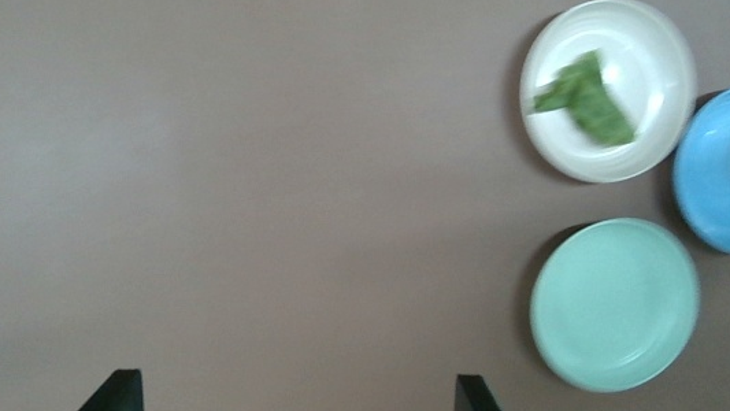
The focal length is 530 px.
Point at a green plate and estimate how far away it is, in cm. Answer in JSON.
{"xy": [617, 292], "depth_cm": 61.3}
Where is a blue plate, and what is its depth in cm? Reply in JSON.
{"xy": [719, 185], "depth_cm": 61.9}
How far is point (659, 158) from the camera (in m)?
0.59
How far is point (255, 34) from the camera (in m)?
0.56
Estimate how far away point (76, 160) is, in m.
0.55
